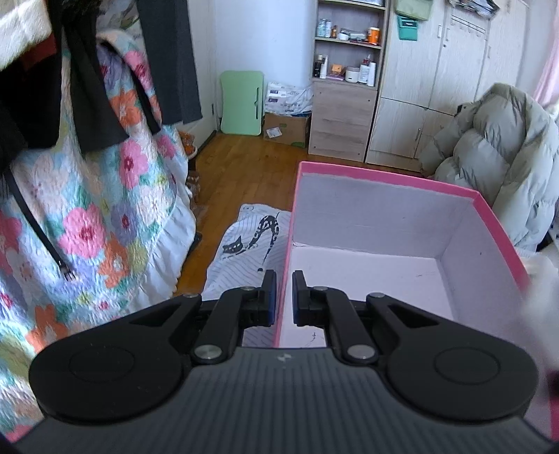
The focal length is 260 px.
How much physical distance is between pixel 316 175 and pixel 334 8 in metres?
1.954

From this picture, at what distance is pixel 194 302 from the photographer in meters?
0.086

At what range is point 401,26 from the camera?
1228 millimetres

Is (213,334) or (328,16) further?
(328,16)

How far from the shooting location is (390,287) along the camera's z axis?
0.261 meters

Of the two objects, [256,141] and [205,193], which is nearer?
[205,193]

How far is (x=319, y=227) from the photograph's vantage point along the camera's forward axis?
279mm

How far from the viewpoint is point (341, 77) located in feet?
5.567

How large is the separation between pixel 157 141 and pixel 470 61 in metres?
2.023

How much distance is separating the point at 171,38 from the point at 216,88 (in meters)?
1.637

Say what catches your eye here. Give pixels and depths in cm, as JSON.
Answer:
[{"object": "pink box", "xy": [381, 178], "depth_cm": 23.2}, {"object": "floral quilt", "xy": [105, 210], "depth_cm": 67.0}, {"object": "puffy grey coat", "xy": [489, 157], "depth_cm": 69.8}, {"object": "green folding table", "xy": [241, 101], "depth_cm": 213.5}, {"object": "cat-print cloth", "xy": [252, 244], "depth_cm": 29.9}]

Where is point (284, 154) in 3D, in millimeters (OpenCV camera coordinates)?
(23, -476, 2030)

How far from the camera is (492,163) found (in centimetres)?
68.7

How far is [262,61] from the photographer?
6.206ft

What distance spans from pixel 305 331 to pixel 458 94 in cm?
201.0

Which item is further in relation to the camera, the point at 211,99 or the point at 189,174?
the point at 211,99

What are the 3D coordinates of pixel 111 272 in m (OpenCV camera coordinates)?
(-0.521, 0.178, 0.660)

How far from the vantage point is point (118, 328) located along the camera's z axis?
62 mm
